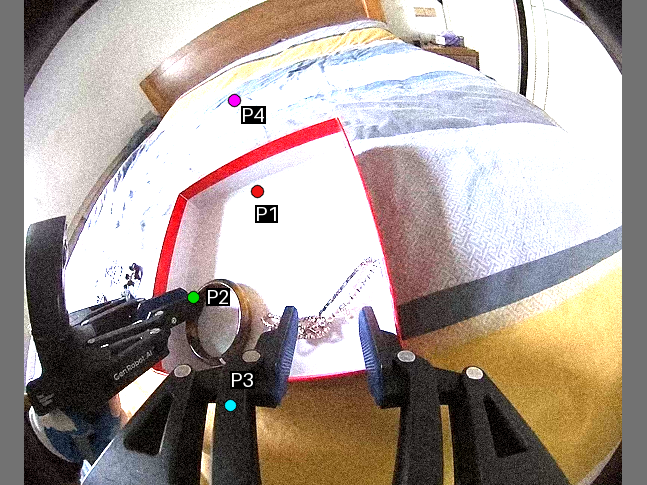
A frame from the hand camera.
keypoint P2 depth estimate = 17.5 cm.
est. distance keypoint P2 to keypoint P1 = 13.1 cm.
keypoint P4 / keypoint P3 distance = 88.0 cm.
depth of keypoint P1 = 23.8 cm.
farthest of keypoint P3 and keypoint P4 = Keypoint P4.
